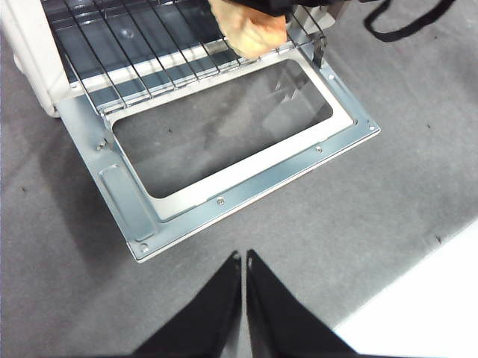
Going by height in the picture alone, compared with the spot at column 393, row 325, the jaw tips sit higher.
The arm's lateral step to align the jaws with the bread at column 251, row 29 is 0.006 m right.
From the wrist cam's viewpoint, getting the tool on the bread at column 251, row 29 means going up.
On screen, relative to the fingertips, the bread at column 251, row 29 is higher.
